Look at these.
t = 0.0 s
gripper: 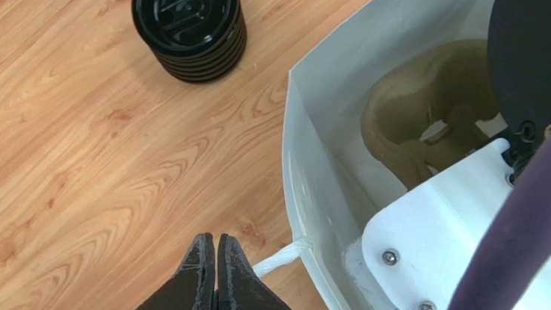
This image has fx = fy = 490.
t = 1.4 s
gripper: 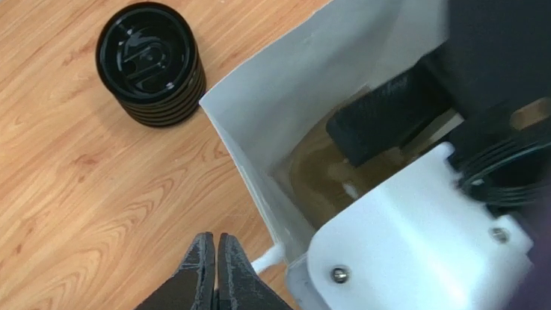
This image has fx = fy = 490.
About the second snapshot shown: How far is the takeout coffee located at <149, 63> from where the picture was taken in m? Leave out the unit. 0.432
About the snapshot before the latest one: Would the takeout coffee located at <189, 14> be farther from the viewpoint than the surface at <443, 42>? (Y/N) Y
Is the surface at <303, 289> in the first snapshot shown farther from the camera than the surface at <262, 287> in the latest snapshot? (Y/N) Y
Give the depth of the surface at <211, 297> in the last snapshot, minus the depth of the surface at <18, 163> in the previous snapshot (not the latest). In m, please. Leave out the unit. -0.395
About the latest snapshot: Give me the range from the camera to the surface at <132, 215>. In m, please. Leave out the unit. 0.472
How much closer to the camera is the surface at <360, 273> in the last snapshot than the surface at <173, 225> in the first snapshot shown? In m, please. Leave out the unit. 0.307
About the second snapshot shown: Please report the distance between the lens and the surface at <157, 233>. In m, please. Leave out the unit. 0.465
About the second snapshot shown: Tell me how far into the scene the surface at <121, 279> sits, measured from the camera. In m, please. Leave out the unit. 0.453
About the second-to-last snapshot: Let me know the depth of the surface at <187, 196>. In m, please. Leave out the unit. 0.457
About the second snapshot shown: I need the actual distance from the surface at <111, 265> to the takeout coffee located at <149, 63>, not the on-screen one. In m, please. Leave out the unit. 0.199
